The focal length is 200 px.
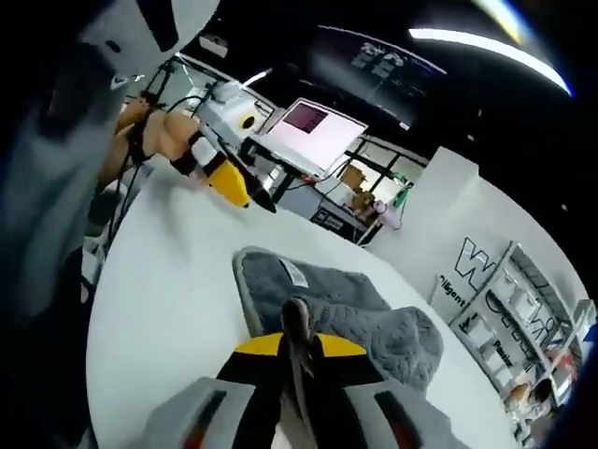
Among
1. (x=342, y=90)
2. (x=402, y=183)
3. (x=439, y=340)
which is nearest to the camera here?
(x=439, y=340)

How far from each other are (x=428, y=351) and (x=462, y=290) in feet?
8.08

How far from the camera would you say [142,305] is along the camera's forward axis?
0.321ft

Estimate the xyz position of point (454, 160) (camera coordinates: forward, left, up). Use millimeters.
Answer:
(1973, -2175, 1148)

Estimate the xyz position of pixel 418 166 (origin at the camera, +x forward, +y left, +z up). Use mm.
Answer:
(3055, -2229, 1433)

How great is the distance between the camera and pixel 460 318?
1.39 metres

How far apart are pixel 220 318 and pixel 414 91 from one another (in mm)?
757

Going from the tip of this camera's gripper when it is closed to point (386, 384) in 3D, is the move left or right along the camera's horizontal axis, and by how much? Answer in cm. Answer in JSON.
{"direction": "right", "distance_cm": 2.0}

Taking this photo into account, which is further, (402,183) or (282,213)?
(402,183)

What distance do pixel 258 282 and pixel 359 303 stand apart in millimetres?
178

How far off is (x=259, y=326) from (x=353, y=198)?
9.027ft

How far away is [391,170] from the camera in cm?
348.2

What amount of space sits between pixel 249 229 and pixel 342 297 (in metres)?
0.17

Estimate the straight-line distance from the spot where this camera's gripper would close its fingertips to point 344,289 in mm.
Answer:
193

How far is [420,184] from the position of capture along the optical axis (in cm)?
231.4

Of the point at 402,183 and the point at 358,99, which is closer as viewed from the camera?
the point at 358,99

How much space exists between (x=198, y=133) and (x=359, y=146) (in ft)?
15.72

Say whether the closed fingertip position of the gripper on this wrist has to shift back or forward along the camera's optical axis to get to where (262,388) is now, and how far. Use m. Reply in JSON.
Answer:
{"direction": "back", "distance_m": 0.070}

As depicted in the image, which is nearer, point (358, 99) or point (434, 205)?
point (358, 99)

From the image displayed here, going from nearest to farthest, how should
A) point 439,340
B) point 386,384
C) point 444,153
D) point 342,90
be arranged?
point 386,384
point 439,340
point 342,90
point 444,153

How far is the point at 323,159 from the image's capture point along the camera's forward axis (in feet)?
1.95

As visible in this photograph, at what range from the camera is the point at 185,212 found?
0.22 meters

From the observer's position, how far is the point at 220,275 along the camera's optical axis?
0.593 ft

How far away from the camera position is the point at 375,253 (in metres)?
2.60

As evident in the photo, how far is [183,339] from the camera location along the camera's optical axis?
10.3 cm

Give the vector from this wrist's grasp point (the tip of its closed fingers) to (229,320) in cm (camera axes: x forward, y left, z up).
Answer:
(1.6, 6.8, -0.8)

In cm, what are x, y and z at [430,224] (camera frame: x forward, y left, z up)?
(217.5, -170.0, 22.1)
